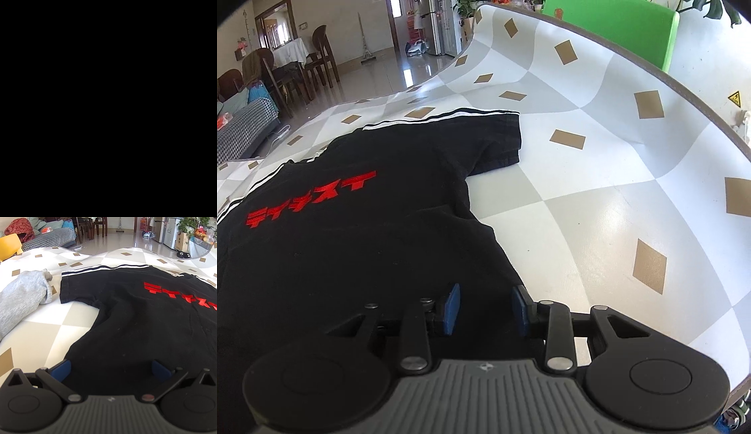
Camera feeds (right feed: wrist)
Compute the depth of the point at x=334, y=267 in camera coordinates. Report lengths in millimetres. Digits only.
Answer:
190
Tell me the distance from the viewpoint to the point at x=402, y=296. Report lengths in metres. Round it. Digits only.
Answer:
0.17
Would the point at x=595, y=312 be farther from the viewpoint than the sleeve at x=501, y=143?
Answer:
no
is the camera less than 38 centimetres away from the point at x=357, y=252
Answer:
yes
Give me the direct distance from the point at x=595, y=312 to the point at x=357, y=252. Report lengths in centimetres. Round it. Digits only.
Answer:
19
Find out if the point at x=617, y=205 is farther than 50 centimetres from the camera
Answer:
no
